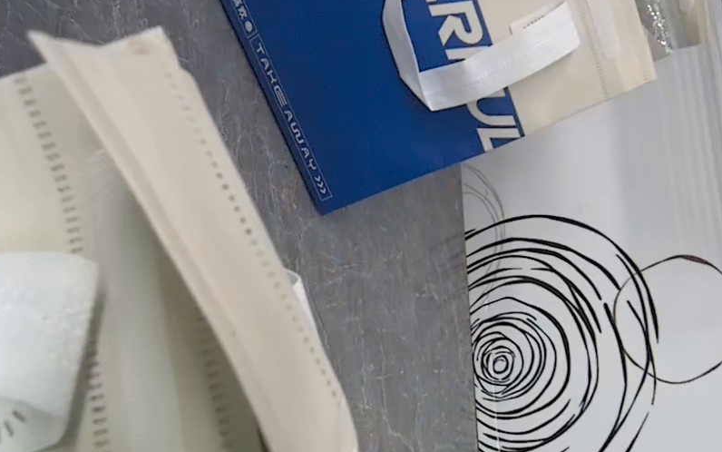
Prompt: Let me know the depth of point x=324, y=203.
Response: Approximately 52.9 cm.

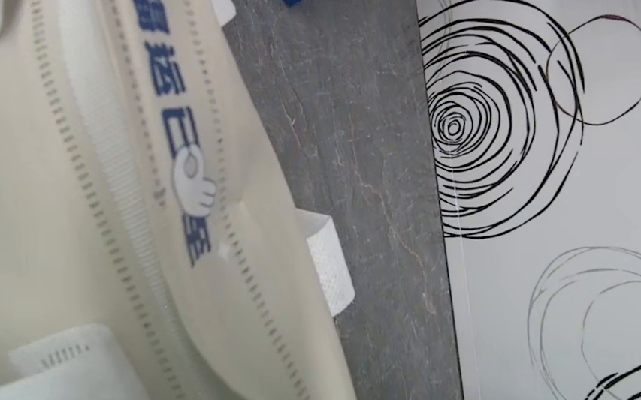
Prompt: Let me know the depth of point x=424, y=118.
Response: Approximately 68.9 cm.

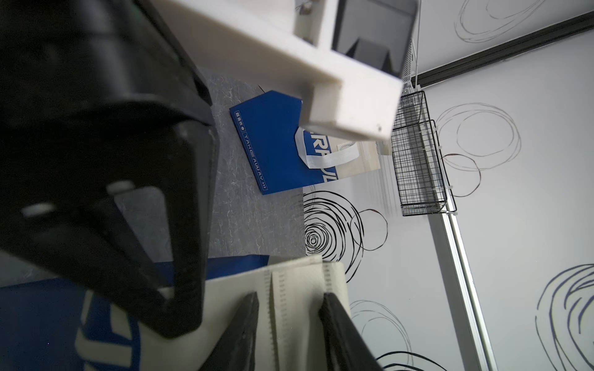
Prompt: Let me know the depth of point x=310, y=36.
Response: Approximately 6.7 cm.

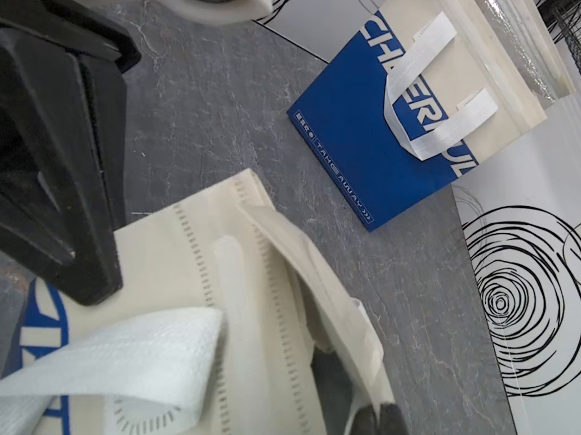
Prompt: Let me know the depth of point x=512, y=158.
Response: Approximately 66.3 cm.

